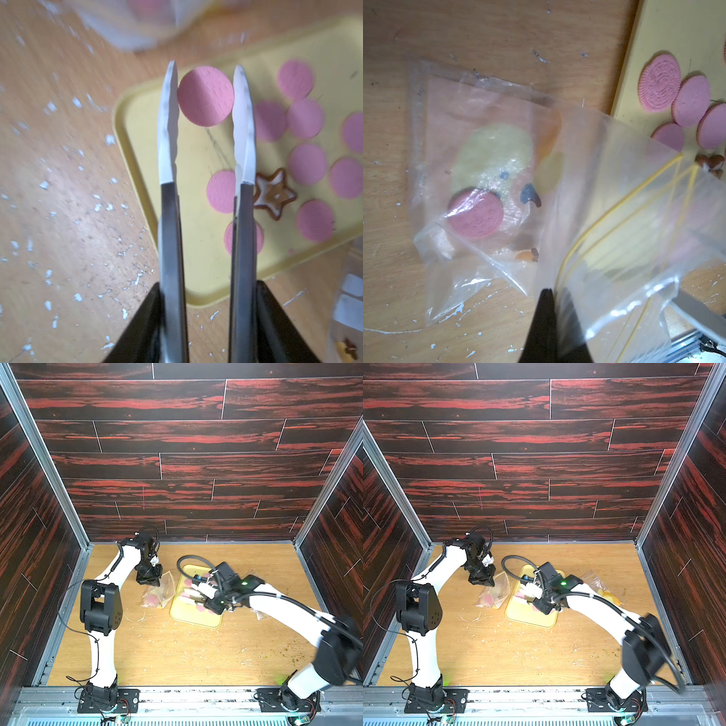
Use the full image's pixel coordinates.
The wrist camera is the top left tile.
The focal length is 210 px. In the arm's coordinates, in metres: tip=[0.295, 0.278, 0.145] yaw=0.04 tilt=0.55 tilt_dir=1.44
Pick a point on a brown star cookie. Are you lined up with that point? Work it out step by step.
Brown star cookie: pixel (274, 193)
Spot straight below the gripper: (192, 234)
Gap right in the picture ≈ 0.083 m
Gap up in the picture ≈ 0.041 m
Picture right, in the arm's axes = (cos(yaw), sin(yaw)) = (cos(0.04), sin(0.04)) = (0.999, 0.040)
Picture up, in the arm's axes = (-sin(yaw), cos(yaw)) = (-0.040, 0.999)
Move = gap right × picture right + gap up × picture up = 0.083 × (0.999, 0.040) + 0.041 × (-0.040, 0.999) = (0.081, 0.044) m
Goal = tip + move = (0.295, 0.278) + (0.081, 0.044) = (0.376, 0.322) m
Distance to move = √(0.081² + 0.044²) = 0.092 m
Lined up (within 0.02 m)? 0.092 ≥ 0.02, so no
